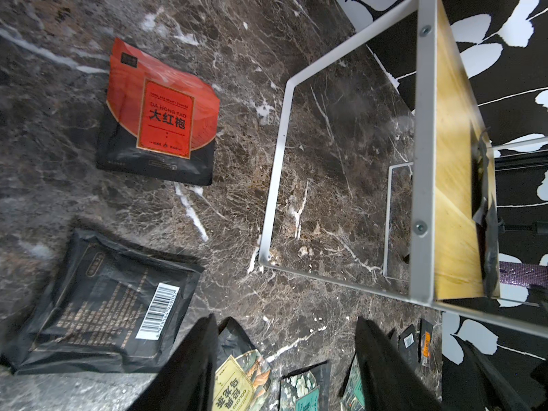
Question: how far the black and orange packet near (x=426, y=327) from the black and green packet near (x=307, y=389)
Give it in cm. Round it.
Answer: Roughly 43cm in a straight line.

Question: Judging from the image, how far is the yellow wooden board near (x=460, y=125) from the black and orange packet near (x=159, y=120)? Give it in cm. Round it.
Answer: Somewhere around 24cm.

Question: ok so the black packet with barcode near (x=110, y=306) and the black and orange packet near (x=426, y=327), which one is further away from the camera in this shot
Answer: Probably the black and orange packet.

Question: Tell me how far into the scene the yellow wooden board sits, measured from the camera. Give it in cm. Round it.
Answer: Somewhere near 19cm.

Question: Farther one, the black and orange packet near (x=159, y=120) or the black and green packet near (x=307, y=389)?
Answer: The black and green packet, it's more distant.

